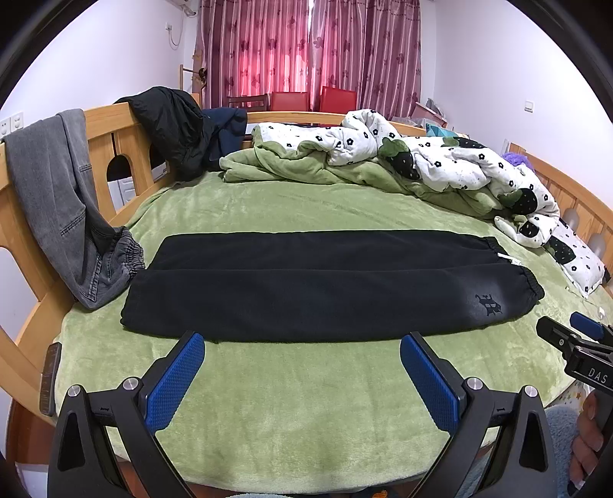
Judging by depth only, is the black pants at [326, 284] nearer to the viewer than the green bed at [307, 402]? (Y/N) Answer: N
Identify the one closer to the camera: the point at [307, 83] or the point at [304, 400]. Answer: point at [304, 400]
If I'm looking through this camera, how far away is the point at [383, 112]? In centimeters, please. Answer: 203.2
Distance from the black pants at [326, 284] to the point at [304, 400]? In centimeters, please. Answer: 18.9
Out of the point at [397, 212] and the point at [234, 74], which is closer in? Answer: point at [397, 212]
Along the viewing direction, how far away is the point at [359, 119]? In centimeters, please. Answer: 77.5
The point at [402, 302] is how far from the camera? In centimeters, please. Answer: 36.1
What distance separates the point at [307, 83] from the green bed at [307, 402]? In centimeters, please. Answer: 250.7
